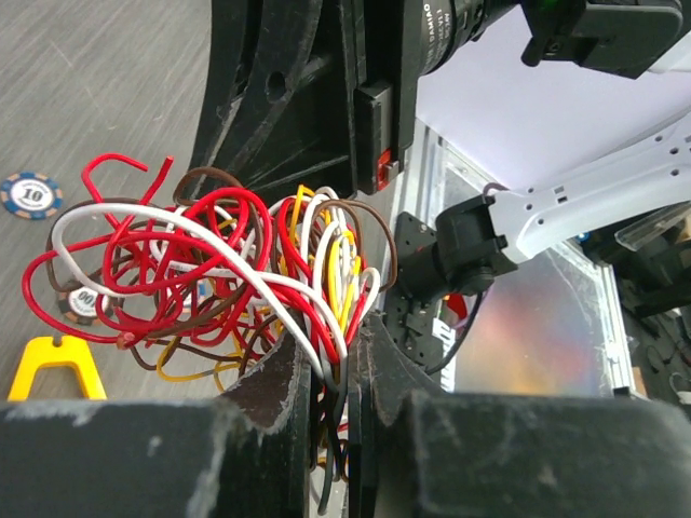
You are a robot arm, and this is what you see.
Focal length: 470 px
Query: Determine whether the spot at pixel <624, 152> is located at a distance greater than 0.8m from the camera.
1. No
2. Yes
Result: 1
